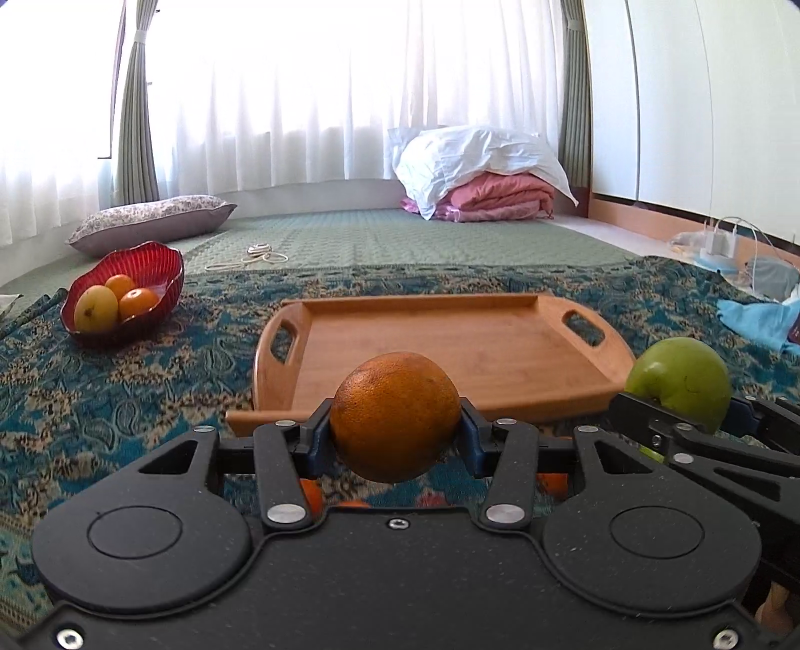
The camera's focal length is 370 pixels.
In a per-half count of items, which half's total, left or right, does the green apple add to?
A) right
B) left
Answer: A)
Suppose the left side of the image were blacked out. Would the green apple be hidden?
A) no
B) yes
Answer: A)
